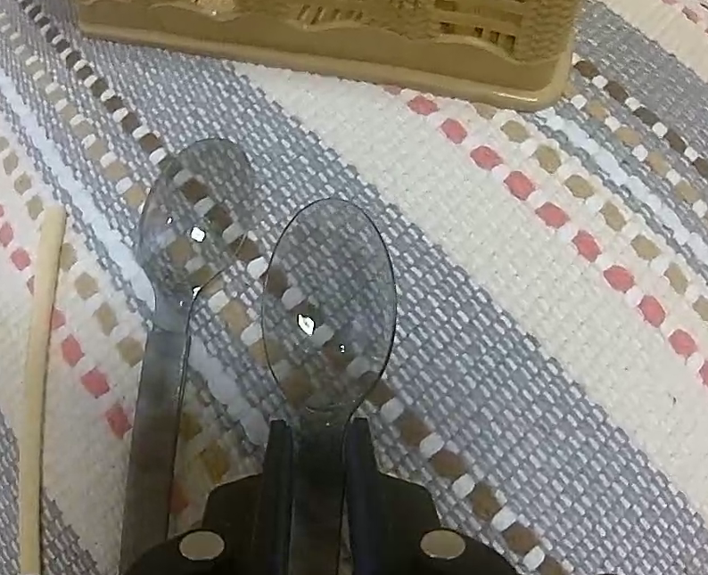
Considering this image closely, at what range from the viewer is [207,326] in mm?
141

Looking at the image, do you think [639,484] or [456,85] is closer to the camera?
[639,484]

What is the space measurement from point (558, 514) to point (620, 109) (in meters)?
0.12

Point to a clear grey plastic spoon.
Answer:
[327, 299]

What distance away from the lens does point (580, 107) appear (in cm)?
15.9

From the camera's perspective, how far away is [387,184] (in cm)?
15.2

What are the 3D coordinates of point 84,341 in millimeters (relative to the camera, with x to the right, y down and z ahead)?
(-76, 15, 141)

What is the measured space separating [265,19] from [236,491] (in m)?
0.13

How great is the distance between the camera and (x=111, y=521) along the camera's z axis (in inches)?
4.89

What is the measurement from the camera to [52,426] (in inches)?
5.25

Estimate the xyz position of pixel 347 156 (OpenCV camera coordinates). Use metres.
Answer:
(-0.002, -0.038, 0.156)

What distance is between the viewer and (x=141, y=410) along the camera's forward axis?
0.433 ft

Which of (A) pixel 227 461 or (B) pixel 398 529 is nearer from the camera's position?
(B) pixel 398 529

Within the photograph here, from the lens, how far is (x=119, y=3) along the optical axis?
6.36 inches

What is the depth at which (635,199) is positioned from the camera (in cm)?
14.7

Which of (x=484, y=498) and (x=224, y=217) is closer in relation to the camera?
(x=484, y=498)

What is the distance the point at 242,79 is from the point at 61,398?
0.11 m

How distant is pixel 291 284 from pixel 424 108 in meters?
0.07
